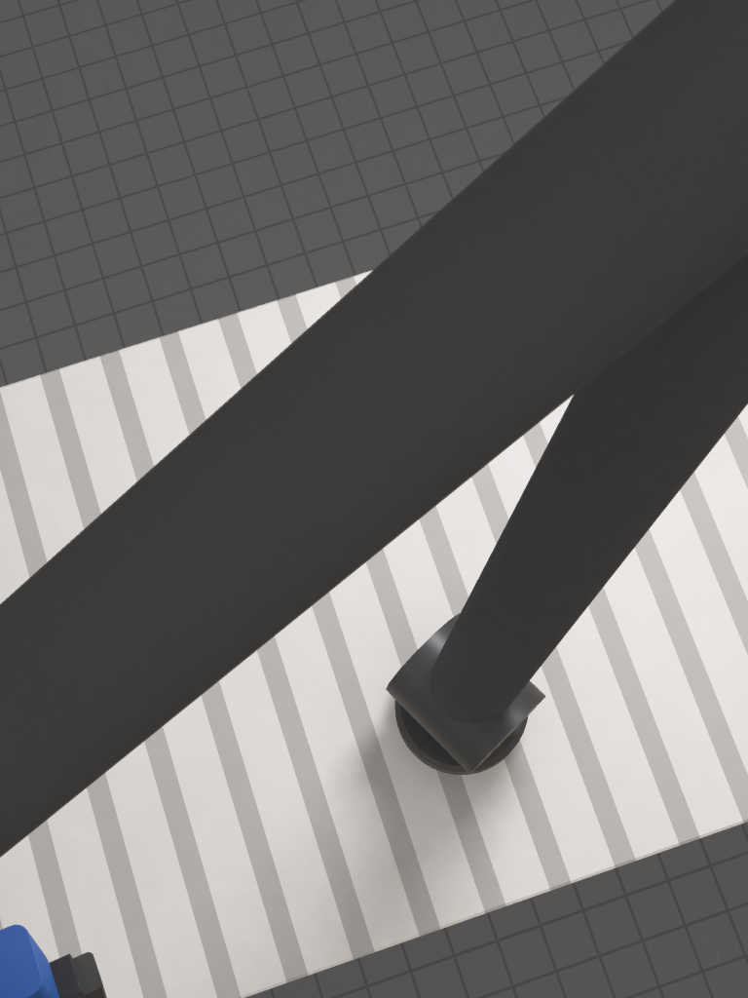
camera to pixel [500, 797] distance pls
Answer: approximately 1035 millimetres
If you measured from the camera, would pixel [274, 540] or pixel [16, 367] be closer?
Answer: pixel [274, 540]
distance from camera to pixel [426, 650]?
Answer: approximately 934 millimetres
Measured from the camera, is pixel [663, 0] farther than pixel [169, 759]?
Answer: yes
What's the camera's distance to pixel [489, 511]?
Answer: approximately 1094 millimetres
